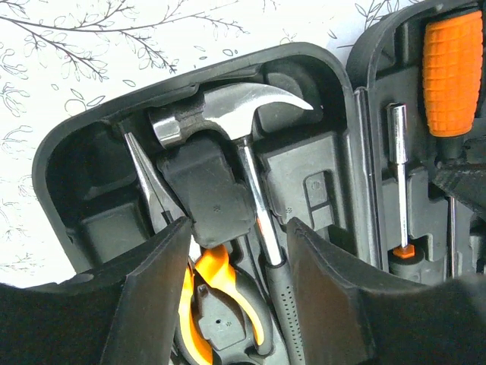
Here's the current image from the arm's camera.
Input: what sideways move puts the gripper in line with the case at (328, 178)? No need to be exact.
Output: right by 49mm
Input: What forward advance puts the fingertips level with the case at (328, 178)? No need to be exact.
Output: ~23mm
Input: Ignoring left-right and up-down, how far ahead of the fingers along the gripper's pointing direction is the screwdriver at (452, 42)? No need to be exact.
Output: ~69mm
Input: How far ahead along the tool axis is the hammer at (225, 110) from the TCP? No need to be exact.
Output: ~29mm
Input: Compared with the jaws, is the screwdriver at (452, 42) on the left or the right?
Output: right
Input: How far must the arm move sideways so the gripper is aligned with the hammer at (225, 110)? No need to be exact.
Output: left by 5mm
